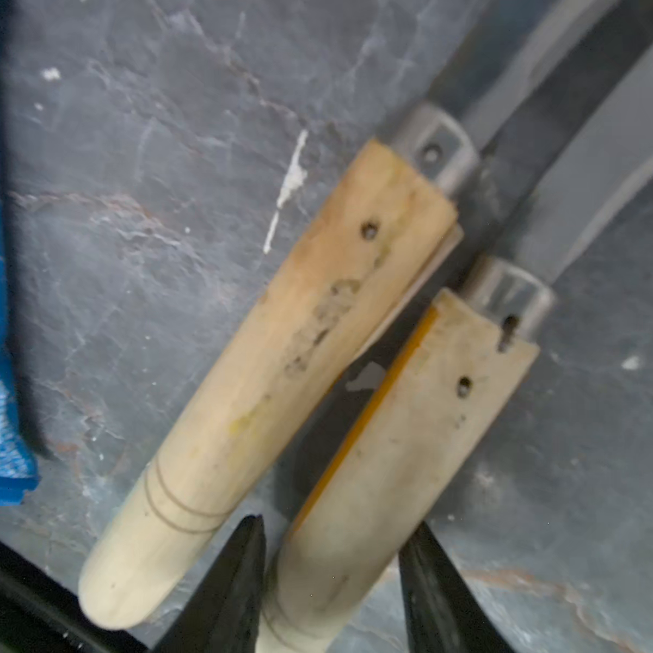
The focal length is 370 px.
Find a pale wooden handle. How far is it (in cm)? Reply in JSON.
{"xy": [351, 266], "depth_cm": 6.2}
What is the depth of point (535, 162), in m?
0.070
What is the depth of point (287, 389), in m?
0.069
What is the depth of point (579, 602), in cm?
9.6
